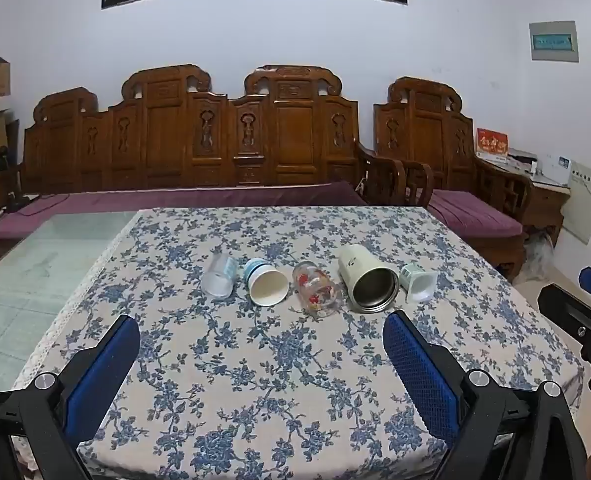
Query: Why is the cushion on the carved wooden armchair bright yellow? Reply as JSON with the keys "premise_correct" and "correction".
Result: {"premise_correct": false, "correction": "The cushion on the armchair is purple, not bright yellow."}
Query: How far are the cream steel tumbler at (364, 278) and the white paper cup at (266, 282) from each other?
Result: Around 17.5 cm
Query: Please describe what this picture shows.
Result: Two dark gripper arms with blue pads reach over a cloth-covered table holding a row of cups and similar containers lying on their sides, with carved wooden seating against a white wall behind.
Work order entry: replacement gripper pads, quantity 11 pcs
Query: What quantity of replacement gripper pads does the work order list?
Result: 11 pcs
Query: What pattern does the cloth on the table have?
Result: It has a blue floral pattern on a pale background.
